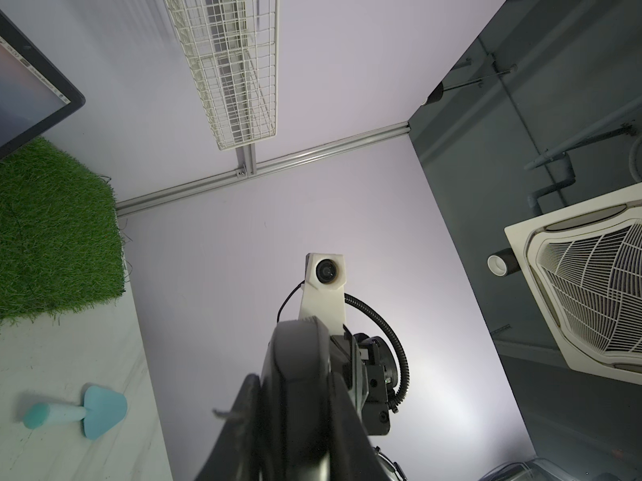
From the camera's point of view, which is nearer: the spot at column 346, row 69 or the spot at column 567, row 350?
The spot at column 346, row 69
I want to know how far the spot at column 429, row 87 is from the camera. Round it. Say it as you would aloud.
Seventy-nine centimetres
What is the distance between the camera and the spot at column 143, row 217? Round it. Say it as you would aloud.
Seventy-five centimetres
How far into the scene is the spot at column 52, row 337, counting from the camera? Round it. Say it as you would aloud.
Thirty-seven centimetres
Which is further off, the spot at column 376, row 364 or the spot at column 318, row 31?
The spot at column 318, row 31
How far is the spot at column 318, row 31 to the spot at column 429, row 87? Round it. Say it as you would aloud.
Forty-six centimetres
